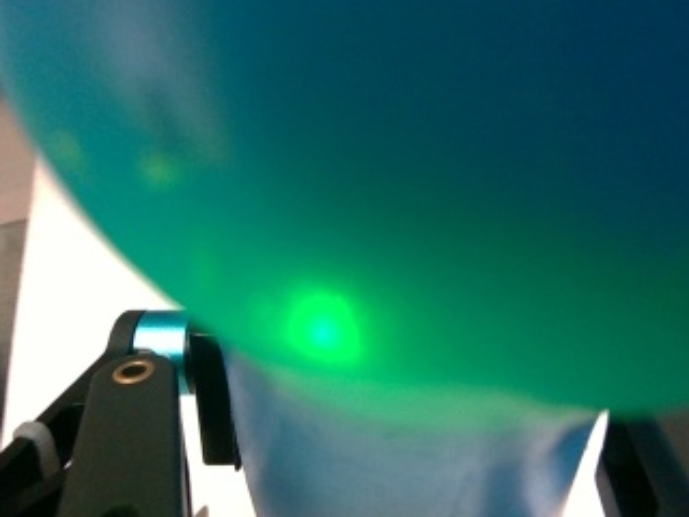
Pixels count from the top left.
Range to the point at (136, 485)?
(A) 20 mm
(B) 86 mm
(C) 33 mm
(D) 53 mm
D

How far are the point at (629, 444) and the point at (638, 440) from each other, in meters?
0.002 m.

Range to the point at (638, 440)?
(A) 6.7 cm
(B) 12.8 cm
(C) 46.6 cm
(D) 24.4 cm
A

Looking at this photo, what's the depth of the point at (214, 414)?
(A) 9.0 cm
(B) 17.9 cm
A

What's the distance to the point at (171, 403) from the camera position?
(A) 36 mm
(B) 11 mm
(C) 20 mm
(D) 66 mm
D

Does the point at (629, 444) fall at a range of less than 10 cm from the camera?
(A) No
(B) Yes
B

